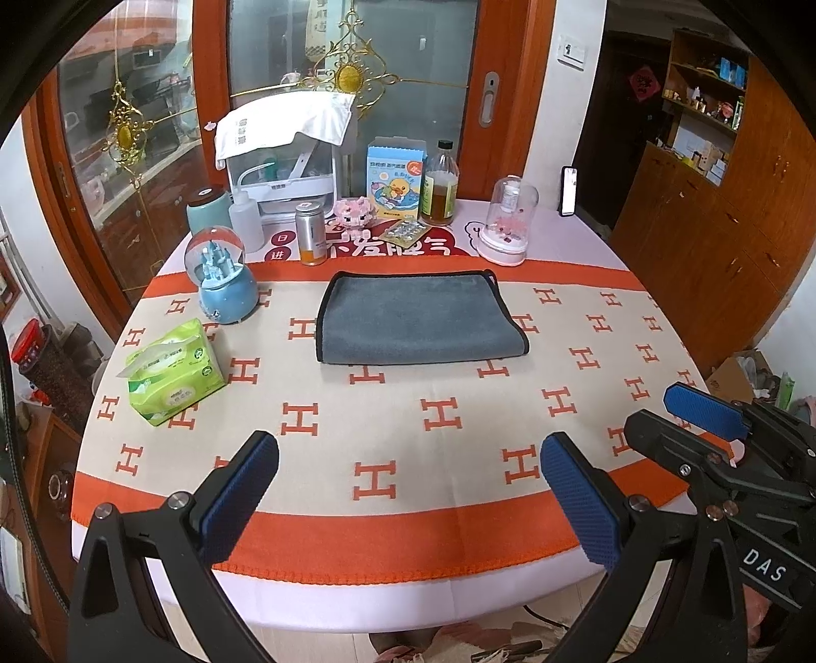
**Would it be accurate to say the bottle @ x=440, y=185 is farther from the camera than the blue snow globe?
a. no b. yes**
b. yes

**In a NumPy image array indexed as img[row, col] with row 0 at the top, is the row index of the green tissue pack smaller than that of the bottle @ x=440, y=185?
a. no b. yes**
a. no

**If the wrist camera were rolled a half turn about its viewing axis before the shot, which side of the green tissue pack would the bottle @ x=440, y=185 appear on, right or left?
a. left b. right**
a. left

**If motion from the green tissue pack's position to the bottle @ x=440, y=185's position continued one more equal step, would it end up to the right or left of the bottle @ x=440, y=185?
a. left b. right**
b. right

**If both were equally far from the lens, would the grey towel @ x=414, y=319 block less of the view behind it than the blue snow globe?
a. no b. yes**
a. no

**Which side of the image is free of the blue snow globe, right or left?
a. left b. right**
b. right

